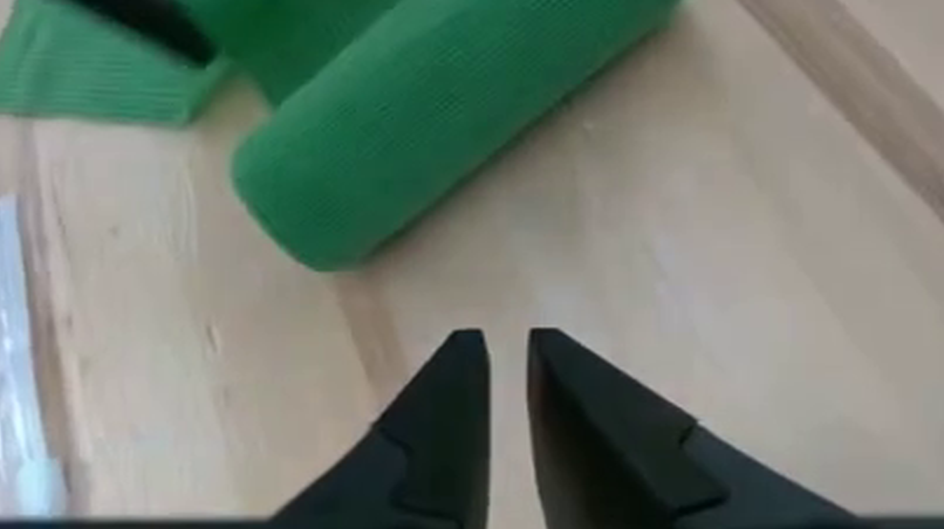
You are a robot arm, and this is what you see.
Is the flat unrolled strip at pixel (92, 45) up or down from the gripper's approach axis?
up
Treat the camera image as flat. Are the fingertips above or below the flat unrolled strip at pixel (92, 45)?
below
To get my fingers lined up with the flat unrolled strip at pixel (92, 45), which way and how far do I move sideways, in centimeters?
13.4 to the left
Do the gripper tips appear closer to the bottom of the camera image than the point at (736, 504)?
no
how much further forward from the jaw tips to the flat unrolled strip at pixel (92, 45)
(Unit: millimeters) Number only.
186
